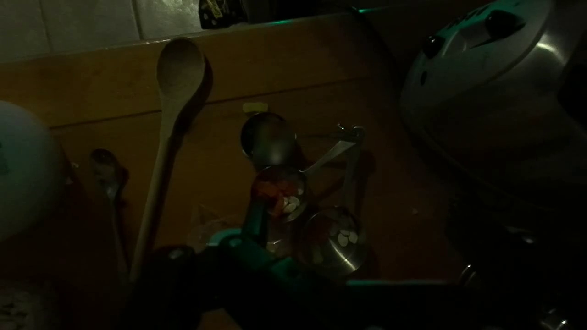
Depth estimate for the point at (351, 84), please. (Unit: inches)
=> 16.8
quick check: the point at (76, 25) or the point at (152, 118) closer to cam?
=> point at (152, 118)
Which is farther out, the point at (163, 104) or the point at (90, 35)?
=> point at (90, 35)
In this picture, how far from the camera is the wooden spoon at (181, 68)? (Unit: inches)
=> 15.8
